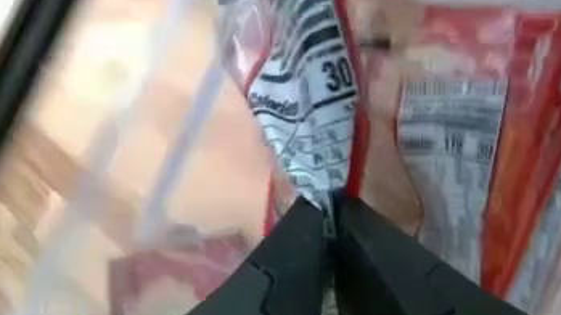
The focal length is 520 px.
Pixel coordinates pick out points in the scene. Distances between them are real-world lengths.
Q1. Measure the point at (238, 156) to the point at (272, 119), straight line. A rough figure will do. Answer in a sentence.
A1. The point at (272, 119) lies at a distance from the point at (238, 156) of about 27 cm.

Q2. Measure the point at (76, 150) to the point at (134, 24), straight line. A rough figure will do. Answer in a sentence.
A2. The point at (134, 24) lies at a distance from the point at (76, 150) of about 13 cm.

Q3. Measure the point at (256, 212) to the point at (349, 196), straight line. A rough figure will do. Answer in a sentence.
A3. The point at (349, 196) lies at a distance from the point at (256, 212) of about 25 cm.

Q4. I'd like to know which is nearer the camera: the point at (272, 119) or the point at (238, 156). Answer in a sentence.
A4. Of the point at (272, 119) and the point at (238, 156), the shallower in depth is the point at (272, 119).

